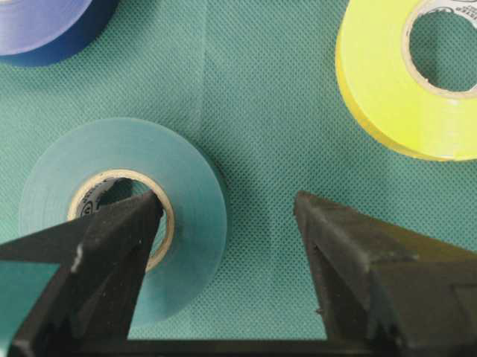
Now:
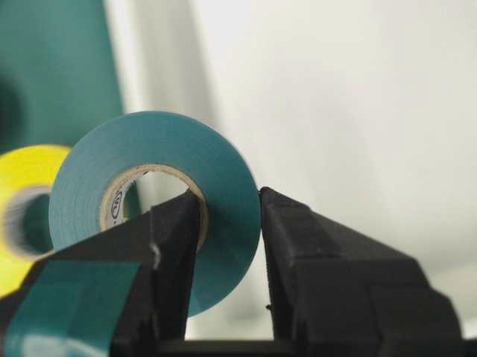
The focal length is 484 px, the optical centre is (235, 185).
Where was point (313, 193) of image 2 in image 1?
out of view
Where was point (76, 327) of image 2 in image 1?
on the gripper
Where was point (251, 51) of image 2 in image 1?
out of view
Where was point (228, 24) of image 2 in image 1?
out of view
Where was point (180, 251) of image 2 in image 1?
on the gripper
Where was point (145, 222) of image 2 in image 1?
on the gripper
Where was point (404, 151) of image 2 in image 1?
out of view
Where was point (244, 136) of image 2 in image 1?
out of view
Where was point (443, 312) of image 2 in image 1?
on the gripper
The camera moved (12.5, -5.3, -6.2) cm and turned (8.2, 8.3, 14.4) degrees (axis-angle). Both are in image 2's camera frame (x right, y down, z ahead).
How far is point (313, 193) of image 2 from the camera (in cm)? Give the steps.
Same point in image 1: out of view, so can't triangulate
Depth by eye ≈ 25.2 cm
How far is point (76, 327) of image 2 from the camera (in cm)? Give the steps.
Same point in image 1: it moves with the camera, so can't triangulate
Depth by eye ≈ 7.8 cm
